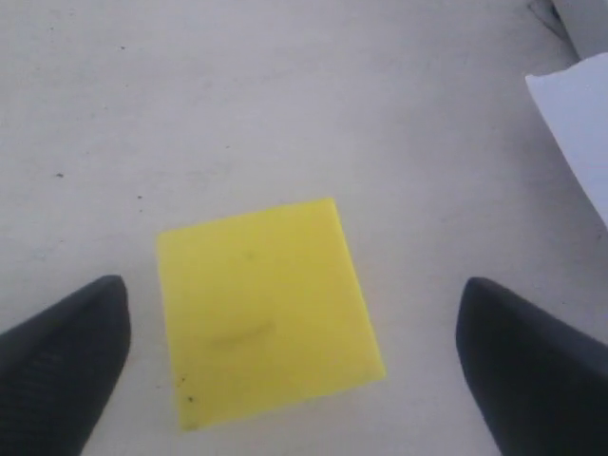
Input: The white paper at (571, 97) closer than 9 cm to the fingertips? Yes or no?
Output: No.
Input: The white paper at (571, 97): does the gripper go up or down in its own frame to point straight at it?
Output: Up.
